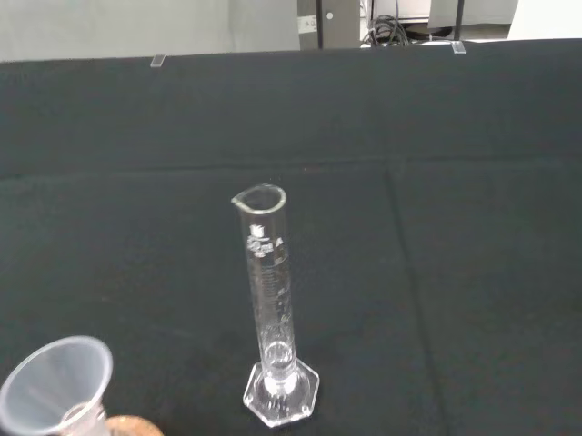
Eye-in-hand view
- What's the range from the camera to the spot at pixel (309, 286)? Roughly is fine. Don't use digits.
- fifty-three centimetres
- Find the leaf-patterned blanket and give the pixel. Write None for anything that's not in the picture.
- None
